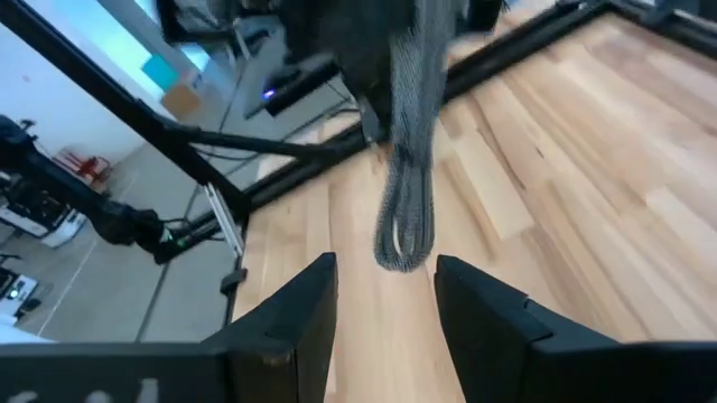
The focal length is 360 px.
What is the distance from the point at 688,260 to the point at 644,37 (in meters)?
0.341

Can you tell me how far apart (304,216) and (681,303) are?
0.507m

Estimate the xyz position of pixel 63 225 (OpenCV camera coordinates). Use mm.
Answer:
(-3621, 276, 4454)

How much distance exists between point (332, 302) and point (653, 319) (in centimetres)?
33.1

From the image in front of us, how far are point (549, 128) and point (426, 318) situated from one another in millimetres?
297

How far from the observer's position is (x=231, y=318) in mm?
585

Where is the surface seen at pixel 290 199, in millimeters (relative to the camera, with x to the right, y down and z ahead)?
(-126, -7, 708)

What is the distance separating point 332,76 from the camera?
94.1cm

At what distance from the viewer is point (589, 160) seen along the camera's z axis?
0.415 meters

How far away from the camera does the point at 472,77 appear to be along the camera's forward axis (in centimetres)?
61.6

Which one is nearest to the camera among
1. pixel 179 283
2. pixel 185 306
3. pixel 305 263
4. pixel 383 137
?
pixel 305 263

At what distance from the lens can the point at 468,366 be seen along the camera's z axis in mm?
83

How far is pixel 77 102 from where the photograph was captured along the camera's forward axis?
456.4cm

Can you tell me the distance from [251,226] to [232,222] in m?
0.038

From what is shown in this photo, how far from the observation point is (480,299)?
76mm

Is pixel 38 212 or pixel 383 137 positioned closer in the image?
pixel 383 137

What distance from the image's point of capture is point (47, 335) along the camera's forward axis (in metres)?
3.062

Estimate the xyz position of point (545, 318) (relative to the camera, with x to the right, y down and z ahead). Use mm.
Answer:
(35, 22, 68)

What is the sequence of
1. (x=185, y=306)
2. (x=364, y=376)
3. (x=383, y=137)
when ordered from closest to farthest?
(x=364, y=376) < (x=383, y=137) < (x=185, y=306)

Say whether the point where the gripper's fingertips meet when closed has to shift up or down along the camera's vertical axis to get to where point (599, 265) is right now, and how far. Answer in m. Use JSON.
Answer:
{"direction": "down", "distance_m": 0.041}

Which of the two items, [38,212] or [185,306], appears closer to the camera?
[185,306]

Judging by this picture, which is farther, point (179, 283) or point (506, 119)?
point (179, 283)

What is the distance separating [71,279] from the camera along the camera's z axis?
361.4 cm

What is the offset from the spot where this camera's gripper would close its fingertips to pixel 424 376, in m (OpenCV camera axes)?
(0.059, 0.157, 0.256)

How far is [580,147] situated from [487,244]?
165 mm

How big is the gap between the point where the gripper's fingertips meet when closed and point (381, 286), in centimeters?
36.7

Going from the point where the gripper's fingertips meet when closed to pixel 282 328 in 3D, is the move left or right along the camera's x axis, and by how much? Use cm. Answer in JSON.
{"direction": "left", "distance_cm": 2.3}
